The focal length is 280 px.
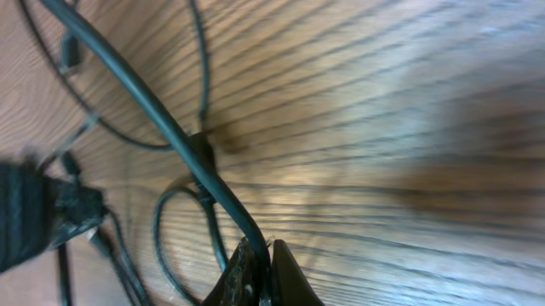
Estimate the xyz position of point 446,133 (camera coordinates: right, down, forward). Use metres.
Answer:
(0.060, -0.006, 0.093)

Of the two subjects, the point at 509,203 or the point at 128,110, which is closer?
the point at 509,203

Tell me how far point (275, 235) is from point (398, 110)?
84 millimetres

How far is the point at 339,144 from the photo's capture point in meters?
0.115

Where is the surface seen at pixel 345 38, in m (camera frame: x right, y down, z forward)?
(0.029, -0.044, 0.107)

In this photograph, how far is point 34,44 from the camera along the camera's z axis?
276 millimetres

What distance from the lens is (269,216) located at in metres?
0.142

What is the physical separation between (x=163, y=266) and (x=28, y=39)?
10.85 inches

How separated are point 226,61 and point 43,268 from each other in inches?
16.98

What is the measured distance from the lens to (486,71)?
0.085 meters

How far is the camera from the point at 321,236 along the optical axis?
0.416 feet

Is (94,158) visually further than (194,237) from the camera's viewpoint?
Yes

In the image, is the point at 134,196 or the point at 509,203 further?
the point at 134,196

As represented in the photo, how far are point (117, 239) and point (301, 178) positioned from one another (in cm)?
19.8

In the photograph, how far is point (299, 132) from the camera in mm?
125

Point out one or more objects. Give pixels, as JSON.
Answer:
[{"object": "cables", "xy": [171, 127]}]

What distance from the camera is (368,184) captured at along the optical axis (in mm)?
111

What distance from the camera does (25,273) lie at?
43.8 centimetres
